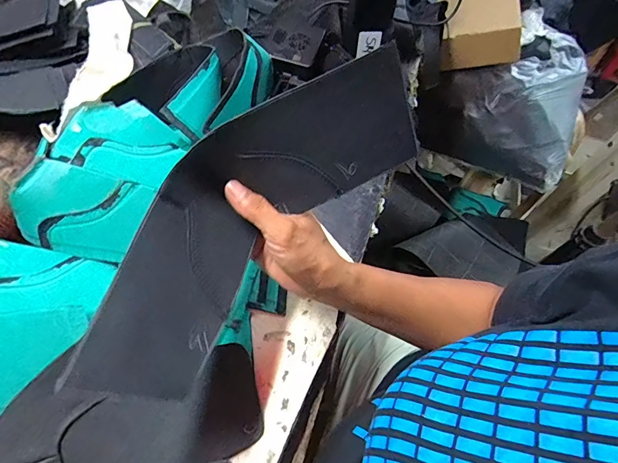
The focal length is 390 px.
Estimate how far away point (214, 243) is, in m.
0.238
